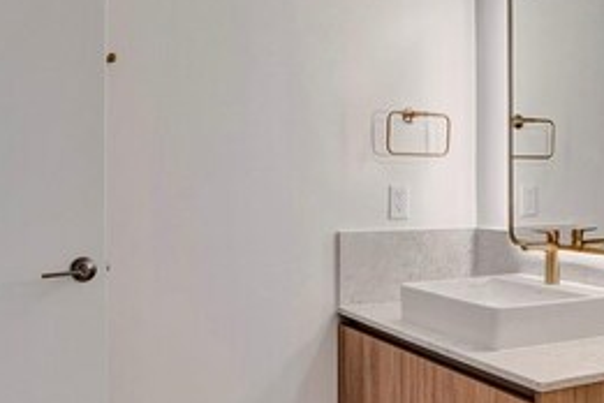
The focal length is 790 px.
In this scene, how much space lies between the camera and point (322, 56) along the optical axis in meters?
2.62

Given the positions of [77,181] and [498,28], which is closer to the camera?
[77,181]

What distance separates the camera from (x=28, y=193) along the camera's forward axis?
2173 mm

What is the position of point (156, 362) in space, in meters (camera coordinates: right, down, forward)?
(-0.43, 0.48, 2.46)

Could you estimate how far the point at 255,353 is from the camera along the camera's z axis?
2.57 metres

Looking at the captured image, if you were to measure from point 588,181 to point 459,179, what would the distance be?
632 millimetres

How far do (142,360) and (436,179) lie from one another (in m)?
1.16

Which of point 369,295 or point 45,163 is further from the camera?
point 369,295

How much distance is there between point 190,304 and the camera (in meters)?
2.49

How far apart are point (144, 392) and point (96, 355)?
27cm

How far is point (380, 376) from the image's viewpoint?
94.7 inches

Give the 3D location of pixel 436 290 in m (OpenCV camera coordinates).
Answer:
(0.41, 0.27, 2.36)

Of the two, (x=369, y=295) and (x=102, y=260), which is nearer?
(x=102, y=260)

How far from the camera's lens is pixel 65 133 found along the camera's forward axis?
2.20 meters

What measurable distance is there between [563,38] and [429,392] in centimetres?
114

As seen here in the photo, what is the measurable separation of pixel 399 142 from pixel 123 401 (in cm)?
121

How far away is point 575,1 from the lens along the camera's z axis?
2.29 metres

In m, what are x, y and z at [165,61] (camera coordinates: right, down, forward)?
(-0.40, -0.42, 2.43)

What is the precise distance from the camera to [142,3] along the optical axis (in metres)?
2.40

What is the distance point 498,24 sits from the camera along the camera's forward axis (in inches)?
106

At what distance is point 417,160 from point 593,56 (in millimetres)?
755
